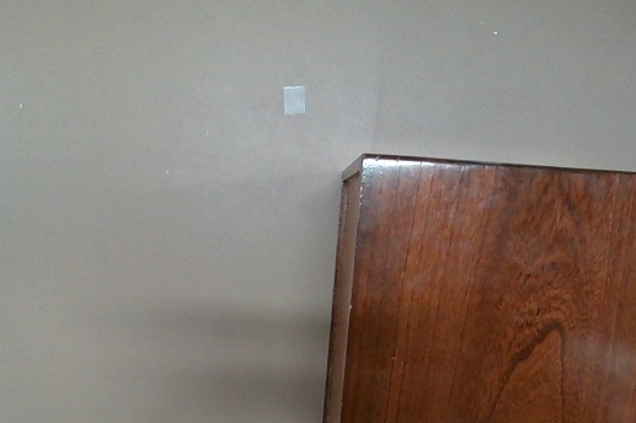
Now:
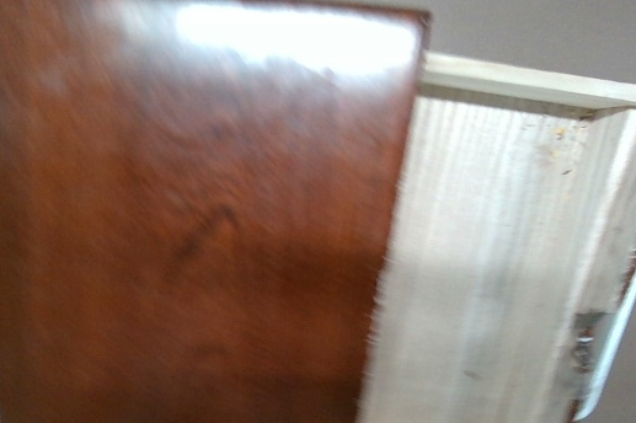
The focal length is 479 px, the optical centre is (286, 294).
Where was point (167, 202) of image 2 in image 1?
[510, 319]
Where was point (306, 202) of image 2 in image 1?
[619, 315]
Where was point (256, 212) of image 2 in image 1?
[579, 323]
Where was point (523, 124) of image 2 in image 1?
out of view
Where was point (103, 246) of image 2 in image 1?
[453, 355]
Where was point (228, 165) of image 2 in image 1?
[560, 290]
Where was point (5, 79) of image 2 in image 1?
[393, 232]
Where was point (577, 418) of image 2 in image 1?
out of view
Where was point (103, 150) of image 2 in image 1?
[464, 282]
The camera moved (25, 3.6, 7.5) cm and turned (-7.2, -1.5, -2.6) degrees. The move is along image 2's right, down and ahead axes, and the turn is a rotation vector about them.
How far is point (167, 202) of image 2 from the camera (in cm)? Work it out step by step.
In image 1: (510, 319)
Lens distortion: small
Corrected for the turn = (510, 319) rotated by (7.2, 1.5, 2.6) degrees = (525, 269)
Disparity in x = 525 - 167 = 358 px
Pixels from centre = 525 - 286 = 239 px
Depth = (focal length · move right - pixels from centre · move ahead) / disparity = (479 · 25 - 239 · 7.5) / 358 = (11975 - 1792.5) / 358 = 10182.5 / 358 = 28.4 cm
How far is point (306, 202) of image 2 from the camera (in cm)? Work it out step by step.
In image 1: (619, 315)
Lens distortion: small
Corrected for the turn = (619, 315) rotated by (7.2, 1.5, 2.6) degrees = (638, 270)
Disparity in x = 638 - 306 = 332 px
Pixels from centre = 638 - 286 = 352 px
Depth = (focal length · move right - pixels from centre · move ahead) / disparity = (479 · 25 - 352 · 7.5) / 332 = (11975 - 2640) / 332 = 9335 / 332 = 28.1 cm
